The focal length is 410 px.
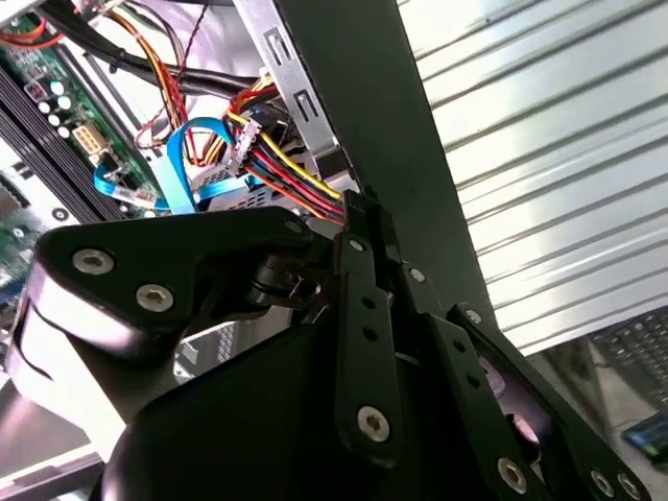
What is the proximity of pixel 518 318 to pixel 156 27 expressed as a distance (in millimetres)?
443

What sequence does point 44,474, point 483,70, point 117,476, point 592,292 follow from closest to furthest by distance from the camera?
point 117,476
point 44,474
point 483,70
point 592,292

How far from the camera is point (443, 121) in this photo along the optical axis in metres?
0.341

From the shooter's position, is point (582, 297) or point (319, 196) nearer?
point (319, 196)

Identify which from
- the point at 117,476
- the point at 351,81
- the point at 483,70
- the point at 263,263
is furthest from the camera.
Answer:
the point at 483,70

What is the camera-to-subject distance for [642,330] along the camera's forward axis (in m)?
0.591

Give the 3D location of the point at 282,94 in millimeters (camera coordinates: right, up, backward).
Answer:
(-19, 57, -152)

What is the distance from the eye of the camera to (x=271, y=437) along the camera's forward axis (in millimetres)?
63

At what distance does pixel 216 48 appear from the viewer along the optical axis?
29.0 centimetres

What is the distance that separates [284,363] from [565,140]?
1.217 feet

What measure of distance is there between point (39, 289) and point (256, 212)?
0.054 m

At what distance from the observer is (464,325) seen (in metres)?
0.118

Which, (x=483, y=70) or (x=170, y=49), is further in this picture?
(x=483, y=70)

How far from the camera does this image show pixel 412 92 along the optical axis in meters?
0.151

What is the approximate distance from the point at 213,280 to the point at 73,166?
27.7 centimetres

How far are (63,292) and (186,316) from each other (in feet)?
0.063

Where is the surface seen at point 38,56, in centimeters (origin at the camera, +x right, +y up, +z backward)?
(-19.5, 12.7, -27.0)

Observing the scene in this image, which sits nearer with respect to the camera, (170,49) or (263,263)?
(263,263)

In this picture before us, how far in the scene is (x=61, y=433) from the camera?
0.915ft

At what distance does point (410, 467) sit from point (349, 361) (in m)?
0.020

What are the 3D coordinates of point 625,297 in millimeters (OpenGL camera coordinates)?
(334, -57, -466)

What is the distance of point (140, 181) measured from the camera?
324mm

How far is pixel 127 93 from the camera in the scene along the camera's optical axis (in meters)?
0.297
